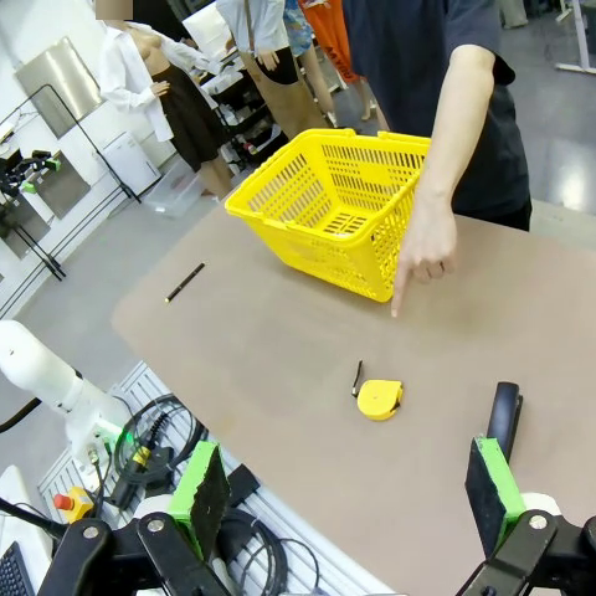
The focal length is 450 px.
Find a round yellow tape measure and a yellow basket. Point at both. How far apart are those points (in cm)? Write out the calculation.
Round yellow tape measure: pixel (378, 397), depth ~ 63.4 cm
Yellow basket: pixel (334, 205), depth ~ 97.5 cm
Gap in the image plane ~ 36.0 cm
Depth gap = 97.5 - 63.4 = 34.1 cm
Distance = sqrt(gap in the image plane**2 + depth gap**2) = sqrt(36.0**2 + 34.1**2) = 49.6 cm
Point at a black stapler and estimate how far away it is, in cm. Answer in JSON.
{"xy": [504, 421], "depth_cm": 51.2}
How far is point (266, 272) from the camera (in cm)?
95.4
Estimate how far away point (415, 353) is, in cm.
68.4
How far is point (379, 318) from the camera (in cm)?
75.6
